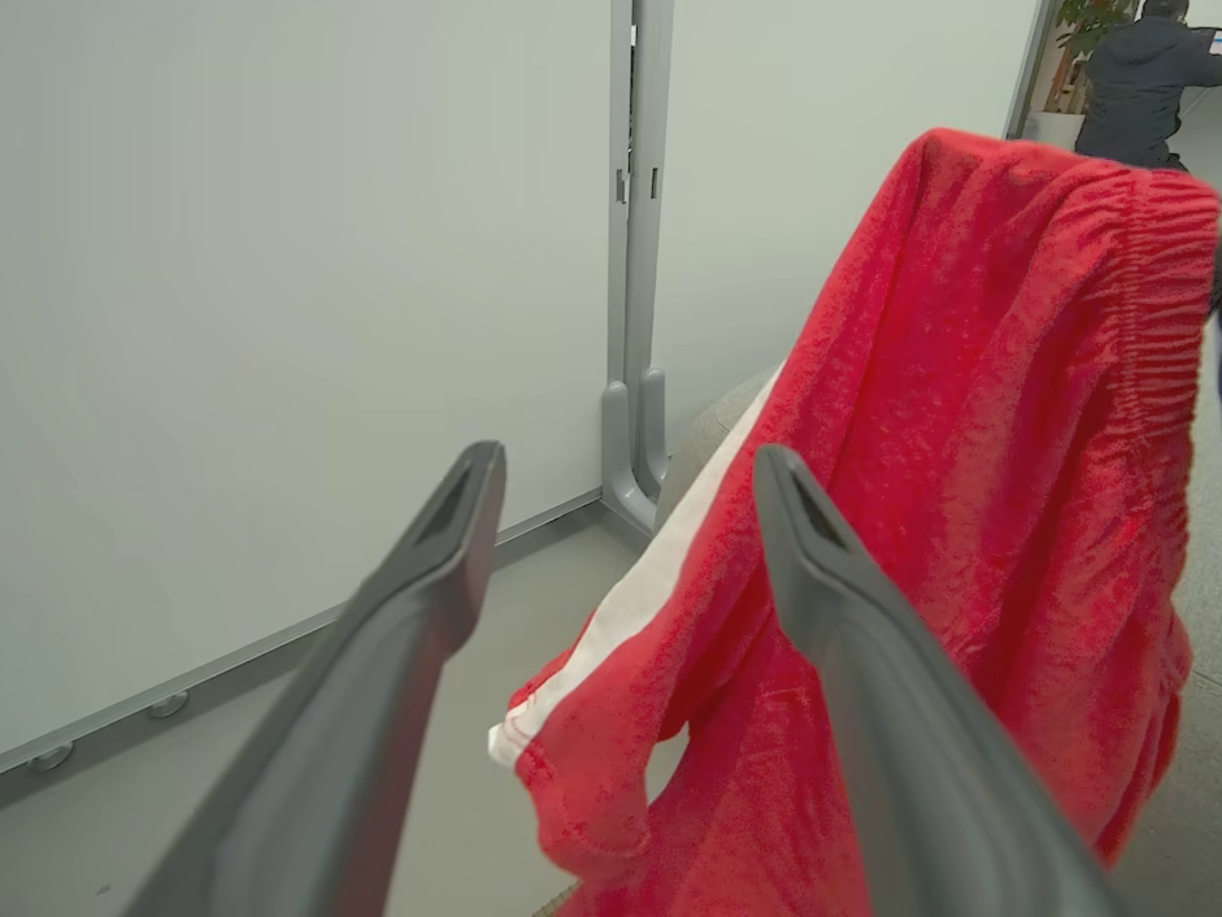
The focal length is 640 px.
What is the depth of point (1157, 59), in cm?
255.8
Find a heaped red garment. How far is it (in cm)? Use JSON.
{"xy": [1039, 440], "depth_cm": 16.6}
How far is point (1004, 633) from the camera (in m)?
0.175
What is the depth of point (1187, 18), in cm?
280.0
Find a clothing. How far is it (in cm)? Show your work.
Pixel: (1148, 61)
Endpoints: (1093, 51), (1179, 123)
Span in pixels = √((1179 - 1093)² + (123 - 51)²) = 112 px
True span ≈ 48.3 cm
Depth = focal length × true span / span in pixels = 640 × 48.3 / 112 = 276.0 cm
